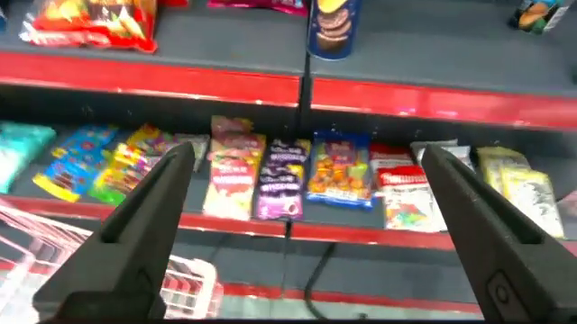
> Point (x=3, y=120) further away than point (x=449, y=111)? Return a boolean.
true
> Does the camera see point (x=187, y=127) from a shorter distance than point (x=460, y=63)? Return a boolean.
false
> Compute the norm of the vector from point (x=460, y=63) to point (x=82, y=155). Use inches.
34.0 inches
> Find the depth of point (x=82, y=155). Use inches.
29.9 inches
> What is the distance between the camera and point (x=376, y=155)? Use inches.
32.5 inches
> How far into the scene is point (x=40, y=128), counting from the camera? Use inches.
31.4 inches
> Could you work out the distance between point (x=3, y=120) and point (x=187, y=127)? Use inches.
22.0 inches
